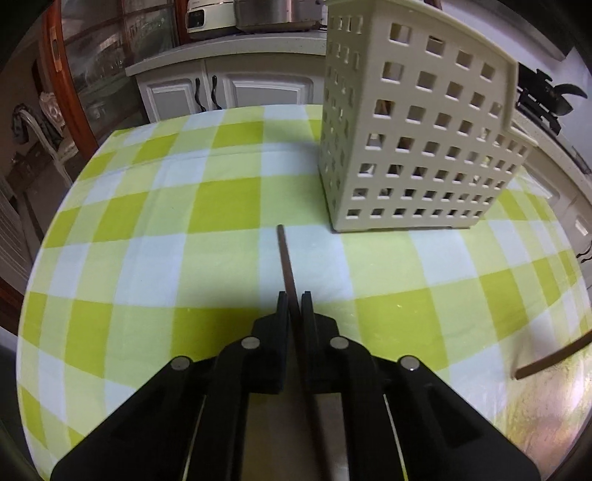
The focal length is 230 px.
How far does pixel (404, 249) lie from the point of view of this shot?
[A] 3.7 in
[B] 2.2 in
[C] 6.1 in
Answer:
C
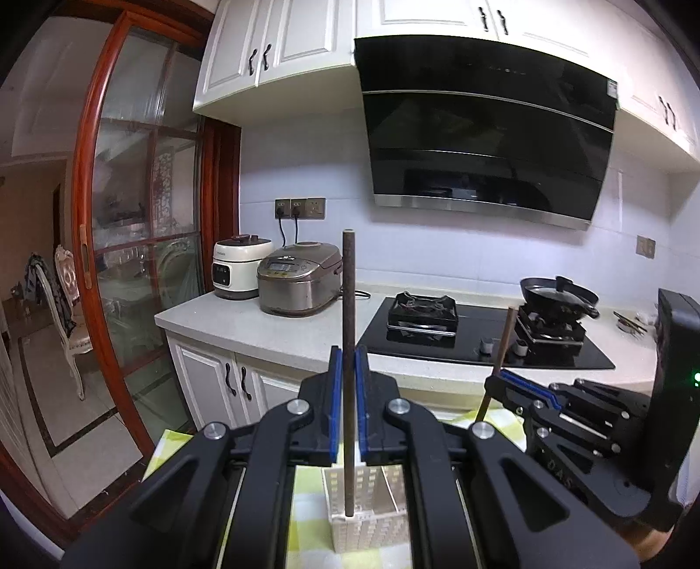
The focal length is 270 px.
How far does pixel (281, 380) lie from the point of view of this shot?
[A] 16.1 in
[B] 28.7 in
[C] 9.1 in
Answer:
B
